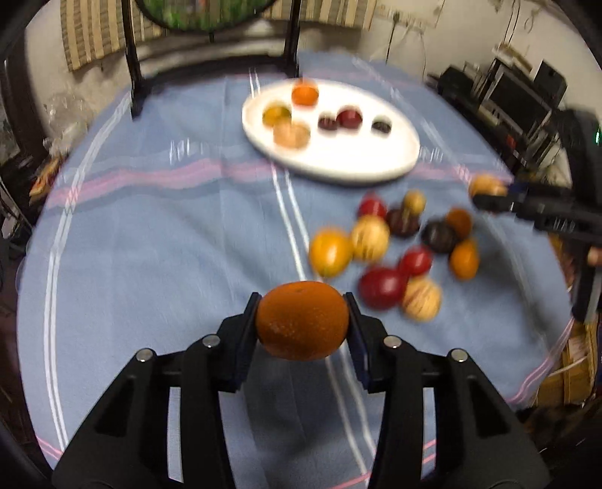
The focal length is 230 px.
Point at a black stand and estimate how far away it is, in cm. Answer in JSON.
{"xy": [287, 63], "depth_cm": 40.8}
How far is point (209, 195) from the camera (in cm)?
23.2
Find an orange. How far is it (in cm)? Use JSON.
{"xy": [301, 319], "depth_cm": 9.1}
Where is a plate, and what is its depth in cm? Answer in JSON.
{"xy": [364, 155], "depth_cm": 29.4}
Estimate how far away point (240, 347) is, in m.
0.074
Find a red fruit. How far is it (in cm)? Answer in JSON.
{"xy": [381, 287], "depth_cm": 17.1}
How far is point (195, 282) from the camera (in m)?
0.183
